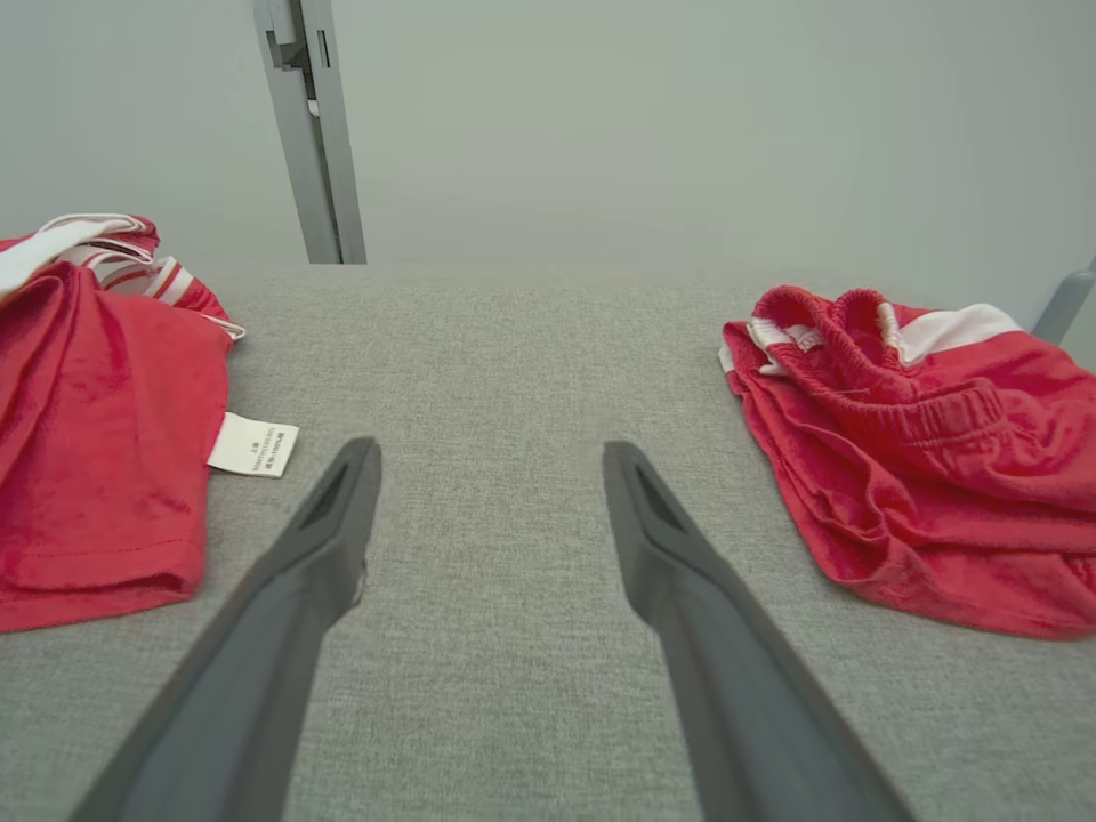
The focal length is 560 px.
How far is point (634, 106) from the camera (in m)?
0.616
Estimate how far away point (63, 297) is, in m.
0.242
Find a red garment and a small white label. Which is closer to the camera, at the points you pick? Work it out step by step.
Red garment: at (992, 509), depth: about 18.9 cm
Small white label: at (251, 443), depth: about 24.0 cm
Compare the depths: 18.9 < 24.0
Closer to the camera: red garment
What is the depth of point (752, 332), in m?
0.275
